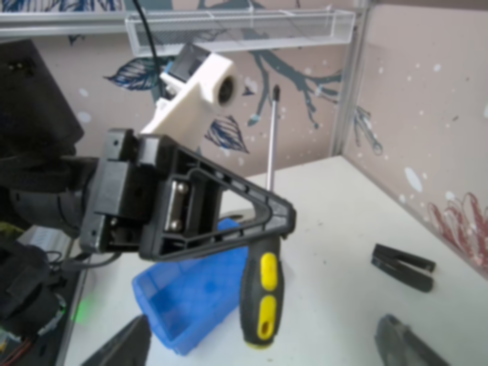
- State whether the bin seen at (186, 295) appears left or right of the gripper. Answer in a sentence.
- That's left.
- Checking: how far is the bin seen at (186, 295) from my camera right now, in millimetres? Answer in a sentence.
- It's about 407 millimetres away.
